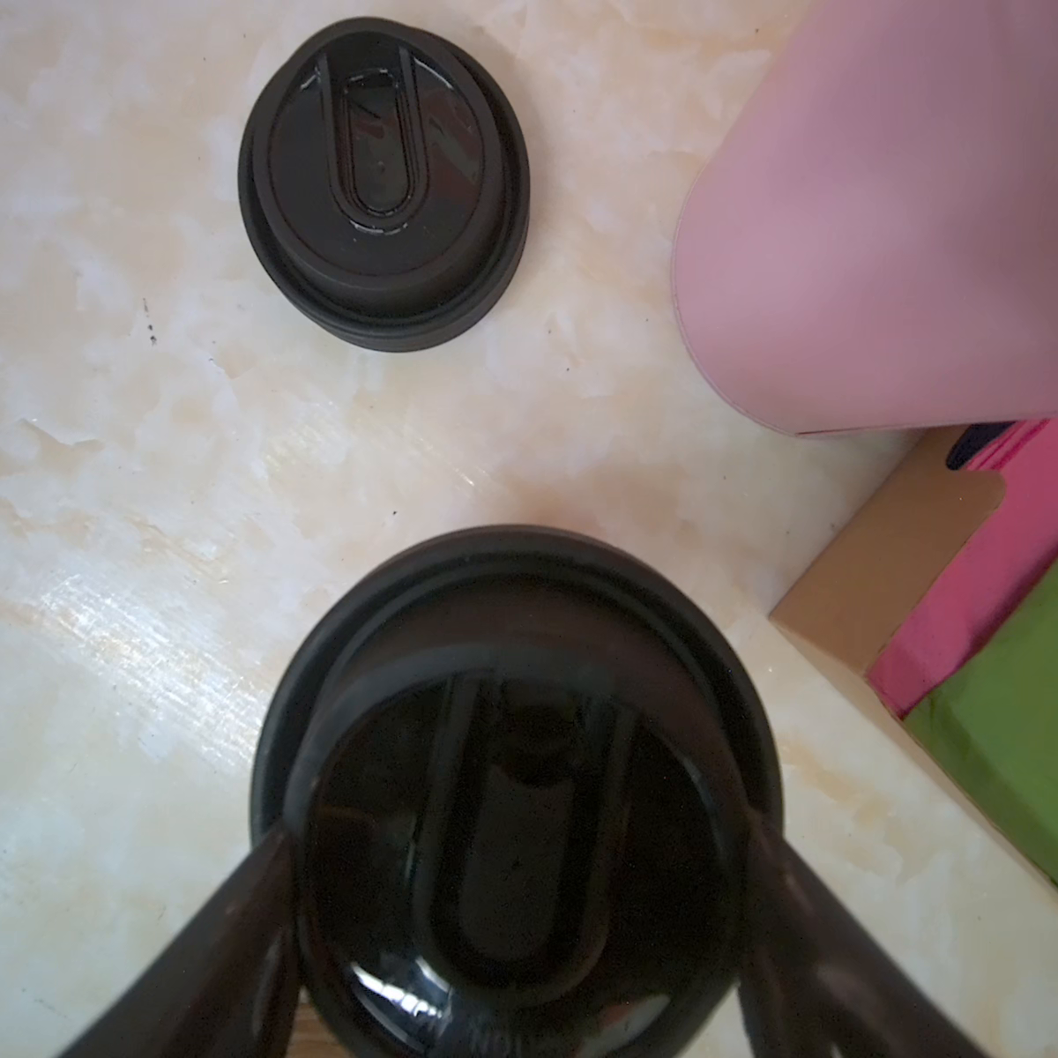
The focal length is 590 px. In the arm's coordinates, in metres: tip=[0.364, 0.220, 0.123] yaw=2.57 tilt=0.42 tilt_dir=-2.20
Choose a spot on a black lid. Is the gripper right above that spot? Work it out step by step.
Black lid: pixel (381, 160)
Spot straight below the gripper: (515, 847)
Gap right in the image: about -0.038 m
Gap up in the image: about 0.140 m
Image right, in the arm's axes = (cos(yaw), sin(yaw)) = (cos(2.57), sin(2.57)) = (-0.841, 0.541)
Image up, in the arm's axes = (-sin(yaw), cos(yaw)) = (-0.541, -0.841)
Move = gap right * image right + gap up * image up = -0.038 * (-0.841, 0.541) + 0.140 * (-0.541, -0.841) = (-0.044, -0.138) m
Target = tip + move = (0.364, 0.220) + (-0.044, -0.138) = (0.320, 0.082) m
Length of the move = sqrt((-0.044)^2 + (-0.138)^2) = 0.145 m
Lined up (within 0.02 m)? 0.145 >= 0.02, so no
